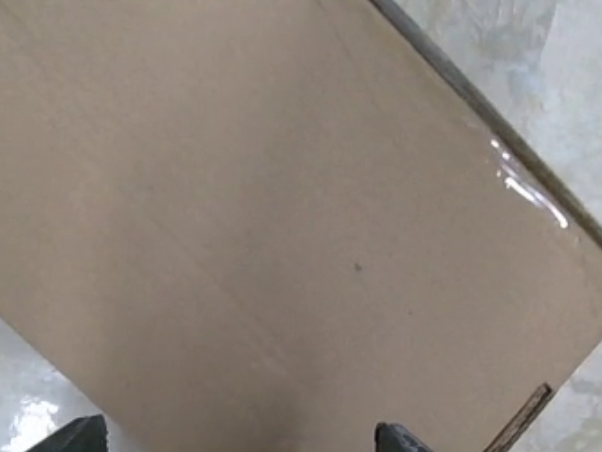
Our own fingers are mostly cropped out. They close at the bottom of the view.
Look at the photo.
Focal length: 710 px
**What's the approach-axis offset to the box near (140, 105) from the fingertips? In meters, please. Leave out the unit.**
0.083

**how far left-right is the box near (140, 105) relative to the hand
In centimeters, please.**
2.7 to the left

